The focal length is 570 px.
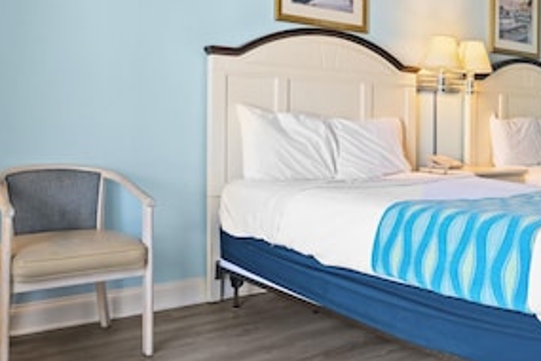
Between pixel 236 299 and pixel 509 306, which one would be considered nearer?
pixel 509 306

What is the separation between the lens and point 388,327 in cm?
224

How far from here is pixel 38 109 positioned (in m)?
2.78

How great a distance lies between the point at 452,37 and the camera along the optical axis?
4525 millimetres

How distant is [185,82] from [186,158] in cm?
43

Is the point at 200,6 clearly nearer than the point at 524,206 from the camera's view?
No

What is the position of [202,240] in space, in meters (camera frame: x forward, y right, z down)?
(3.35, -0.39, 0.33)

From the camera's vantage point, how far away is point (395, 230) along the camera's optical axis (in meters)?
2.17

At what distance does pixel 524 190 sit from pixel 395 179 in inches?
27.7

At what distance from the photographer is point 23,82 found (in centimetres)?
273

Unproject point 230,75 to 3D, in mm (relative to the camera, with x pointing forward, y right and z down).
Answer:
(3302, -233, -623)

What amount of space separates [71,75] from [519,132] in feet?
12.1

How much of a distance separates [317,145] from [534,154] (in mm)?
2473

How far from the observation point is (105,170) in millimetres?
2864

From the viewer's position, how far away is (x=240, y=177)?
3.38 meters

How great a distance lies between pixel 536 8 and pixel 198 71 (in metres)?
3.72

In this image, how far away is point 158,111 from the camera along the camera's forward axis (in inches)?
123

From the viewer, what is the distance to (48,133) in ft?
9.26

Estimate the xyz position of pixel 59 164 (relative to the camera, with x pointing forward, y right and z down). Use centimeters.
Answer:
(284, -104, -9)

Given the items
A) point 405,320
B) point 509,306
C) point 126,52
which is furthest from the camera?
point 126,52

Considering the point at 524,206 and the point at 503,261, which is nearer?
the point at 503,261

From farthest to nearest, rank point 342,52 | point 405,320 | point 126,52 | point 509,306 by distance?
point 342,52 → point 126,52 → point 405,320 → point 509,306

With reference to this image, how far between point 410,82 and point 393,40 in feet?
1.11
